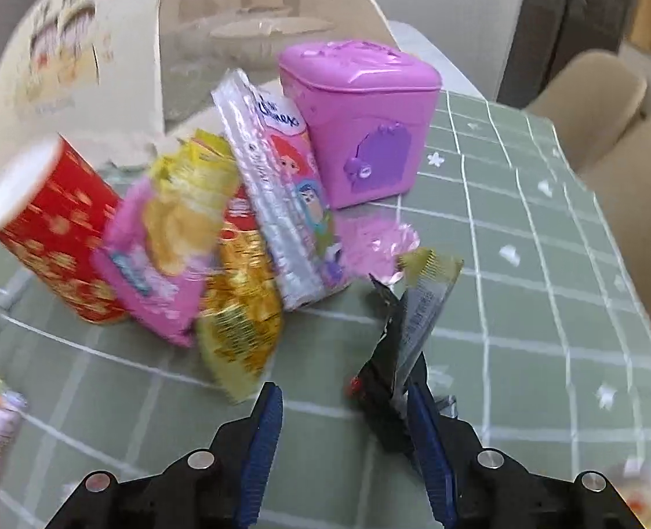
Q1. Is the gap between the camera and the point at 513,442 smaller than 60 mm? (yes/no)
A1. no

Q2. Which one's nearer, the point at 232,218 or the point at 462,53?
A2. the point at 232,218

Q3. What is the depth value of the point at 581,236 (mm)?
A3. about 225 mm

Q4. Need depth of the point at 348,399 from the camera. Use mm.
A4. about 144 mm

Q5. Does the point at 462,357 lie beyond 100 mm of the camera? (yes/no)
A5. yes

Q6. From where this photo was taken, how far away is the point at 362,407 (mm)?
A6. about 141 mm

